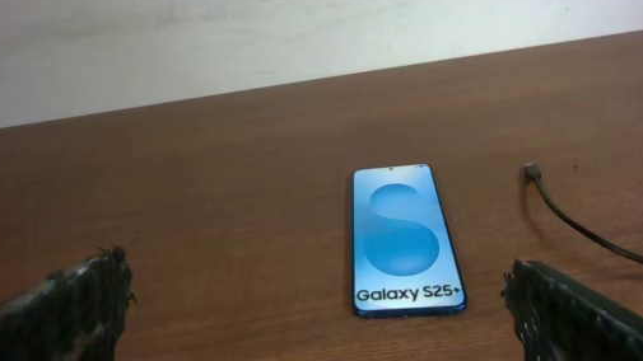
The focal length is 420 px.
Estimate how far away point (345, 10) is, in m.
0.574
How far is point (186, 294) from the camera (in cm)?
30.7
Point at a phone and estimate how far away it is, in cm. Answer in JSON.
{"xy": [409, 285], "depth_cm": 28.5}
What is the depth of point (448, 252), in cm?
30.6
